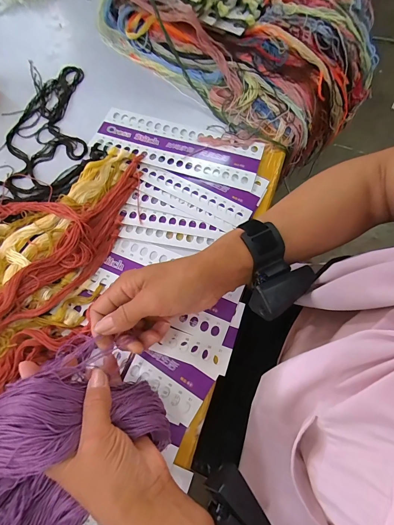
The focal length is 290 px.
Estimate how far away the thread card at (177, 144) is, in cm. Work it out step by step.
Edge pixels: (99, 126), (257, 169)
Actual size ~ 23.5 cm
Size in pixels = sqrt((257 - 99)**2 + (169 - 126)**2) = 164 px
Distance from the camera = focal length * actual size / size in pixels = 290 * 23.5 / 164 = 41.6 cm
